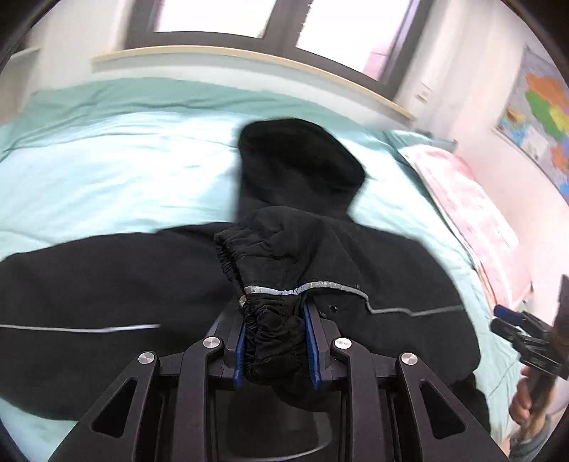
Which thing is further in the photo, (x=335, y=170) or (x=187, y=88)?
(x=187, y=88)

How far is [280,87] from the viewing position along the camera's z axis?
632mm

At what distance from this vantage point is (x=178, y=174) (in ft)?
1.232

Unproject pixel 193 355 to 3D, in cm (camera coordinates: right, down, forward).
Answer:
(-3.1, 4.0, 6.6)

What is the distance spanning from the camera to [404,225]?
0.481 metres

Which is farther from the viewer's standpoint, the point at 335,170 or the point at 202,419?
the point at 335,170

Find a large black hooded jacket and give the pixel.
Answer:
(106, 291)

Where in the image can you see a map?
(540,124)

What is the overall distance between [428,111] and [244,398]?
118.0cm

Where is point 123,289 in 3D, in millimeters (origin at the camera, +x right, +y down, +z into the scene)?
(-180, 54, 202)

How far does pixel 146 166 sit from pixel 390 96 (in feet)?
3.470

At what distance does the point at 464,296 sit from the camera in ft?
1.226

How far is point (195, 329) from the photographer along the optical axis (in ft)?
0.678

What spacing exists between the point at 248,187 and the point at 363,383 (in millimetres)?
337

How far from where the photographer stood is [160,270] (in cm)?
23.5

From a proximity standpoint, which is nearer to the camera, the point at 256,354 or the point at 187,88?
the point at 256,354

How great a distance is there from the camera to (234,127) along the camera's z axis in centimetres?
54.9

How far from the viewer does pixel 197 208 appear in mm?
336

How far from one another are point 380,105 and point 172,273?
3.115ft
